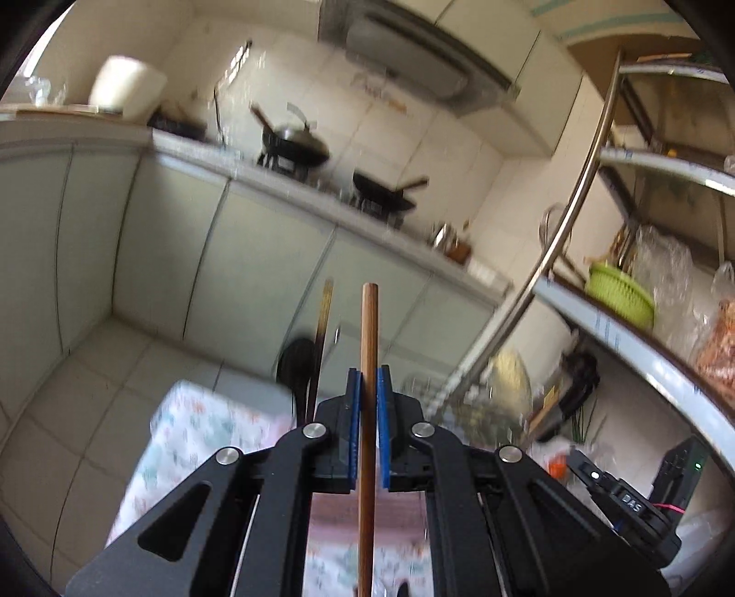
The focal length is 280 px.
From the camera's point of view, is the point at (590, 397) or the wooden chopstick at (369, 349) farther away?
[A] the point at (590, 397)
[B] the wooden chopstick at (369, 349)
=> [A] the point at (590, 397)
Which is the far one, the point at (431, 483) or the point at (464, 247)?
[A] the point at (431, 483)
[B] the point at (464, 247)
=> [B] the point at (464, 247)
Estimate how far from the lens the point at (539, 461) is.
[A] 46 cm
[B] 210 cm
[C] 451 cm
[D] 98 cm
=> [A] 46 cm
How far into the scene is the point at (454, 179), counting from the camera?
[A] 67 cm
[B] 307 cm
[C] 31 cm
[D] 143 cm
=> [D] 143 cm
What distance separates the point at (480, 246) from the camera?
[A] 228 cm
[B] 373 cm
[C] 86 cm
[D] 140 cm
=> [D] 140 cm
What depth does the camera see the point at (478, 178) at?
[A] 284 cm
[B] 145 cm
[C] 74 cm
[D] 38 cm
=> [B] 145 cm
